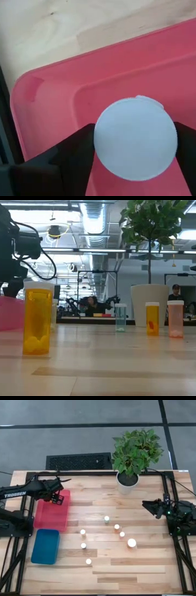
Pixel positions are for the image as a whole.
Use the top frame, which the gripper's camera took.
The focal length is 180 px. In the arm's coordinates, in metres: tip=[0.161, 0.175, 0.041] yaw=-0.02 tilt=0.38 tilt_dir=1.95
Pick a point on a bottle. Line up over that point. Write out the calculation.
Bottle: pixel (134, 137)
Spot straight below the gripper: (132, 130)
Error right in the picture ≈ 0.003 m
Error up in the picture ≈ -0.002 m
Picture right, in the arm's axes = (cos(yaw), sin(yaw)) = (cos(-0.02), sin(-0.02)) = (1.000, -0.020)
Picture up, in the arm's axes = (-sin(yaw), cos(yaw)) = (0.020, 1.000)
Move = error right × picture right + error up × picture up = 0.003 × (1.000, -0.020) + (-0.002) × (0.020, 1.000) = (0.003, -0.002) m
New position = tip + move = (0.161, 0.175) + (0.003, -0.002) = (0.164, 0.173) m
Distance to move = √(0.003² + (-0.002)²) = 0.004 m
Lined up before the move (within 0.02 m)? 0.004 < 0.02, so yes
